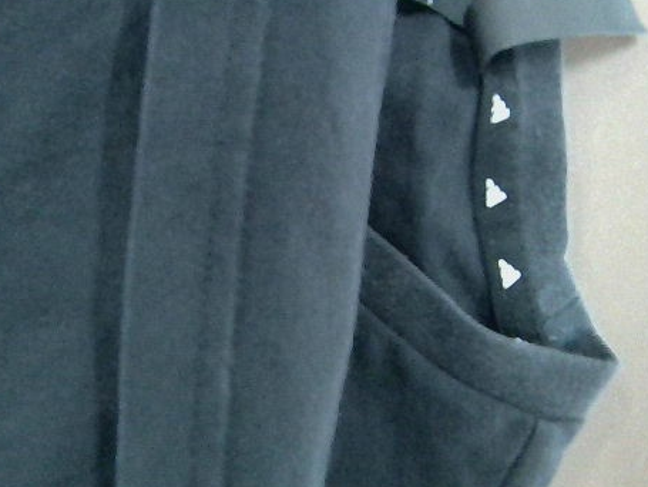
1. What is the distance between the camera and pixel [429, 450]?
approx. 6.1 inches
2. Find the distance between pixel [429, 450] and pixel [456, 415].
approx. 0.4 inches
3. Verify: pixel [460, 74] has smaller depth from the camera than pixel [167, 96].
no
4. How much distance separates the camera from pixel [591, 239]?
approx. 6.9 inches
